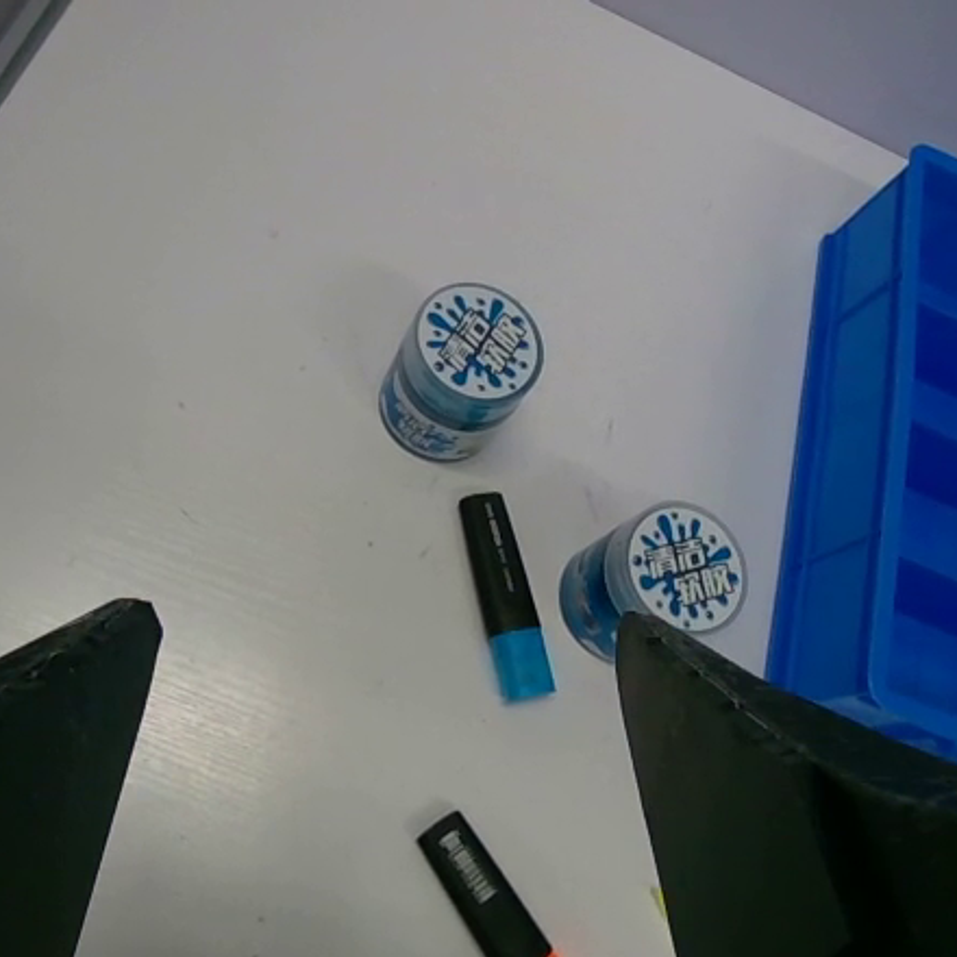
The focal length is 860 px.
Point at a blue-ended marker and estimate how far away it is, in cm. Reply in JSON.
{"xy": [494, 560], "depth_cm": 42.3}
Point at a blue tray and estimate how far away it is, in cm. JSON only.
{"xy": [945, 614], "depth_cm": 47.4}
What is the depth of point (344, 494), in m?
0.428
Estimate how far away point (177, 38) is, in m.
0.486
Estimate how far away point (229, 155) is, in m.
0.471
